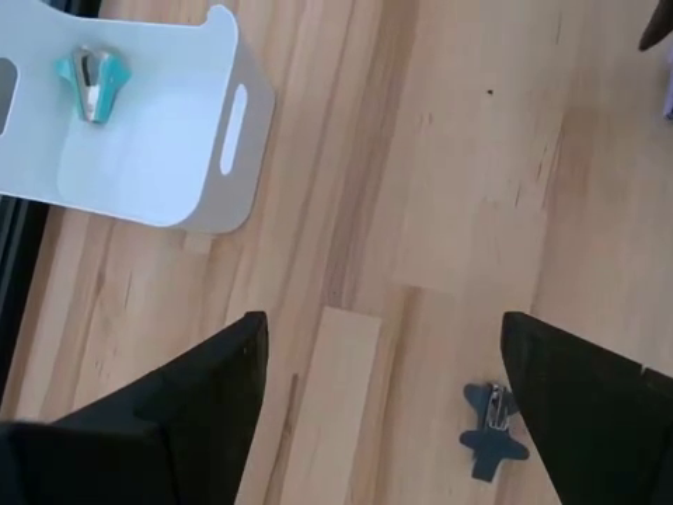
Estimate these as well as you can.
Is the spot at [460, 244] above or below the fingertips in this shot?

above

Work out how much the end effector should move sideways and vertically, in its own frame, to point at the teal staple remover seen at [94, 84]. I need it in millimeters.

left by 214 mm, then up by 62 mm

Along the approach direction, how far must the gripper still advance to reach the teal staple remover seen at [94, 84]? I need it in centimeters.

approximately 28.7 cm

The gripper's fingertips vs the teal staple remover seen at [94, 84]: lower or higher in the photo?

lower

